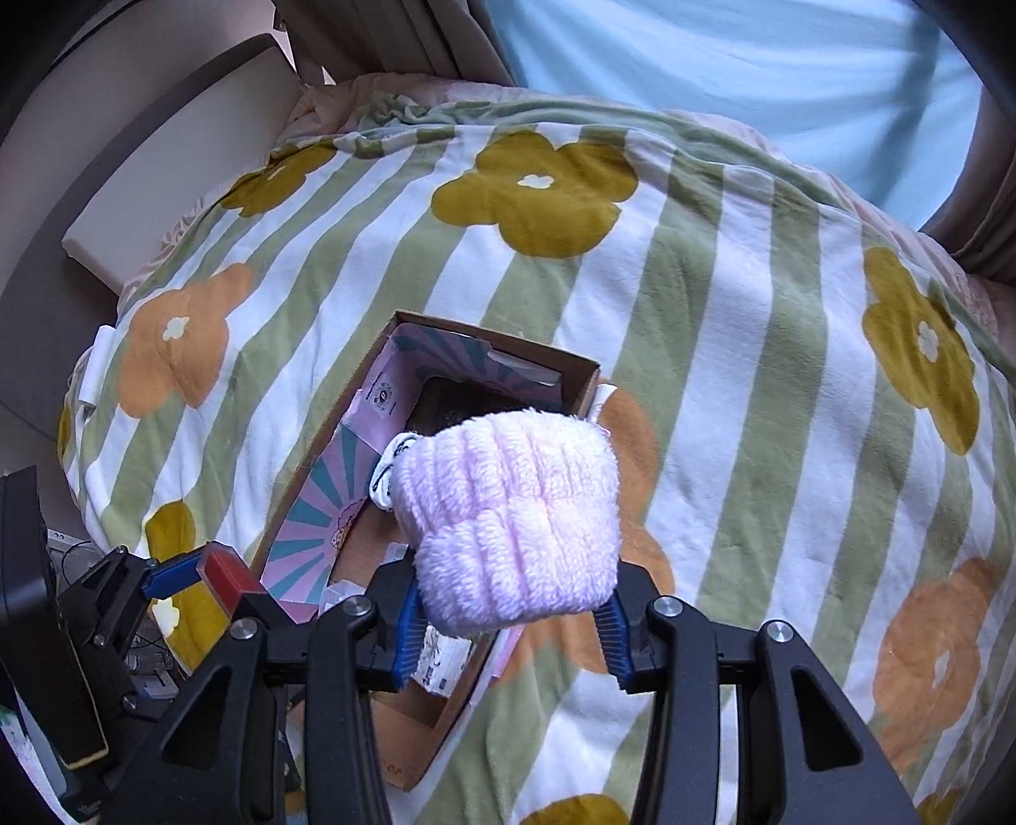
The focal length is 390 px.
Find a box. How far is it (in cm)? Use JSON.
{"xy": [304, 482], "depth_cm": 25.4}
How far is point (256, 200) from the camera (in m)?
0.537
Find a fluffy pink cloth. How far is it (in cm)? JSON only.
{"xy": [512, 523], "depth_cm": 8.6}
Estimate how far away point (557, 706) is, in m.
0.245
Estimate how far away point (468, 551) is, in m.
0.084
